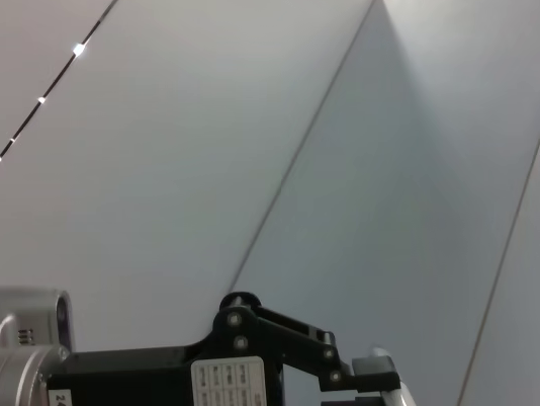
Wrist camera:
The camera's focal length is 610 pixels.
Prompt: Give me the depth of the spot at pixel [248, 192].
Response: 91.9 cm

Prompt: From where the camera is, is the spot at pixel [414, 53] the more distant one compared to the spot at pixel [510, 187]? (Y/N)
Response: Y

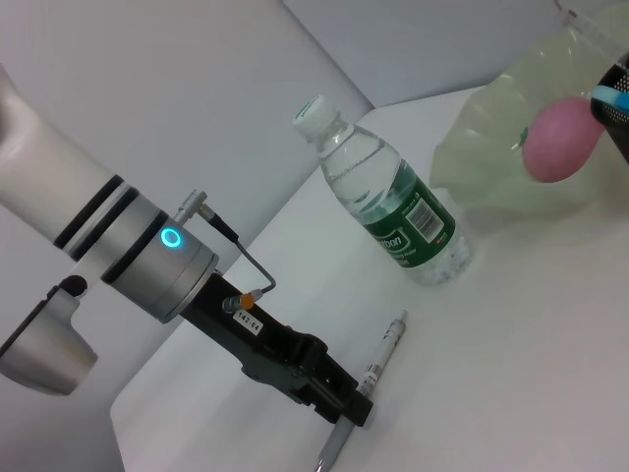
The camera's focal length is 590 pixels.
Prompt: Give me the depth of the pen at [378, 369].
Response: 45.4 cm

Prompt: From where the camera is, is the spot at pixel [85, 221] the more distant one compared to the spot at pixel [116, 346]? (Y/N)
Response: N

